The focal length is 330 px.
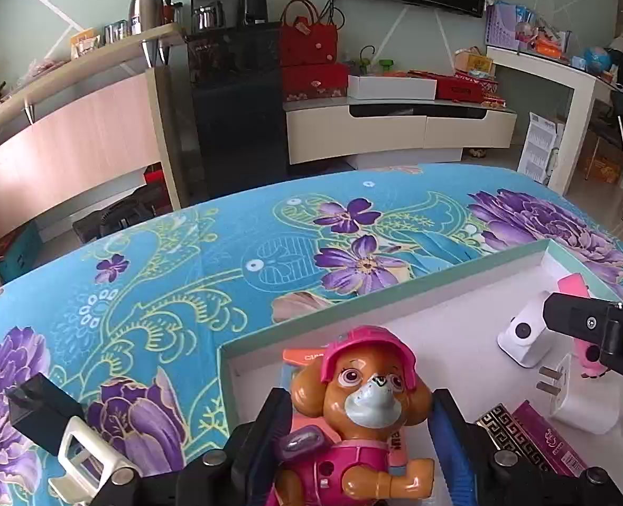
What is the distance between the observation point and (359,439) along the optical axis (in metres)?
0.085

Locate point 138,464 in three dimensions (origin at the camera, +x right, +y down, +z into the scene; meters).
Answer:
(-0.112, 0.119, 0.146)

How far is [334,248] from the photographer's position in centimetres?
28.8

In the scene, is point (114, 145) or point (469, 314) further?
point (114, 145)

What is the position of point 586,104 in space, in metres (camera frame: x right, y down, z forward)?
(1.286, -0.832, 1.055)

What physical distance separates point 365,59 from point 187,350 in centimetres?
166.0

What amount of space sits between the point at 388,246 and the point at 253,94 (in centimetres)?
101.6

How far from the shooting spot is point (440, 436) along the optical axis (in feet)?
0.290

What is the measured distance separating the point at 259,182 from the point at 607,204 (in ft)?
6.780

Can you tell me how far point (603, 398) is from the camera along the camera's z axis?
0.115 m

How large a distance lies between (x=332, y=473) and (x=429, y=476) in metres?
0.029

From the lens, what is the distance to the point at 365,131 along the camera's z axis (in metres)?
1.313

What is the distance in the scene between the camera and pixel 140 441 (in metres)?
0.158

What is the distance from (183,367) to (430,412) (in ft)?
0.554

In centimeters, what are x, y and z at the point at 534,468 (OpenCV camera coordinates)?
(5.6, 5.3, 5.4)

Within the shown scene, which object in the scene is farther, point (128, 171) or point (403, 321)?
point (128, 171)

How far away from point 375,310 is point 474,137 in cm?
167.6

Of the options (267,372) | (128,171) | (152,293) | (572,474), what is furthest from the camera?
(128,171)

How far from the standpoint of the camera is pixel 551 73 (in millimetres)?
1180

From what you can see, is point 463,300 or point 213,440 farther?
point 463,300

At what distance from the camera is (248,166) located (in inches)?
48.25

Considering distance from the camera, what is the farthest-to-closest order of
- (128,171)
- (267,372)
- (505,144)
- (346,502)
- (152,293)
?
(505,144) > (128,171) > (152,293) > (267,372) > (346,502)

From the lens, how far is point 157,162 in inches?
50.65
